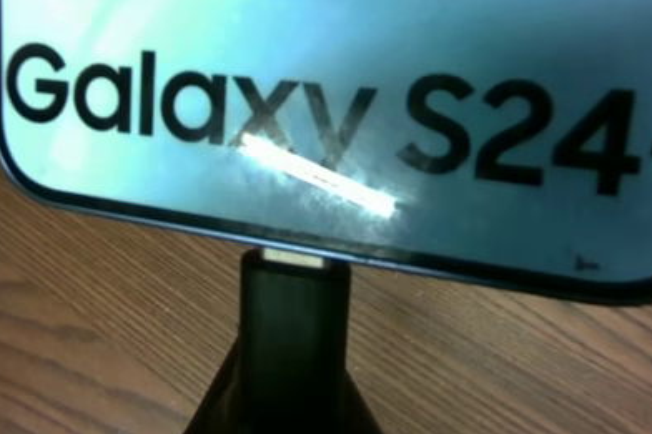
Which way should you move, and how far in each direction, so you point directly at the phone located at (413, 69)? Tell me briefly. 1.3 cm right and 5.6 cm up.
